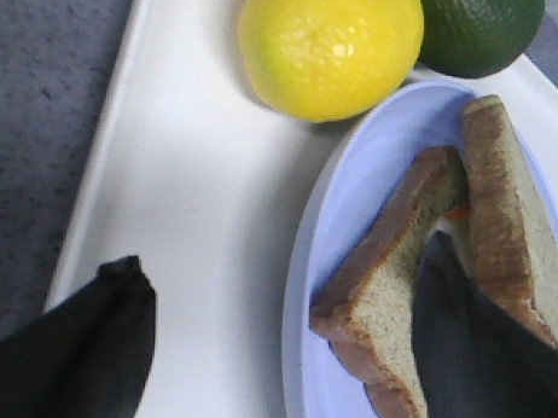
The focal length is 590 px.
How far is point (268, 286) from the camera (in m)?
0.229
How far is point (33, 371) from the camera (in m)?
0.074
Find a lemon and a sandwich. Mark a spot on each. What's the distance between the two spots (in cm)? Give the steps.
Lemon: pixel (330, 27), depth ~ 19.6 cm
Sandwich: pixel (481, 192), depth ~ 22.7 cm
Gap in the image plane ~ 8.1 cm
Depth gap = 22.7 - 19.6 = 3.1 cm
Total distance = sqrt(gap in the image plane**2 + depth gap**2) = sqrt(8.1**2 + 3.1**2) = 8.7 cm
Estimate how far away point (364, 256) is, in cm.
23.0
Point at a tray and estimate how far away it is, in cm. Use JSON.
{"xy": [198, 181], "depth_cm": 21.0}
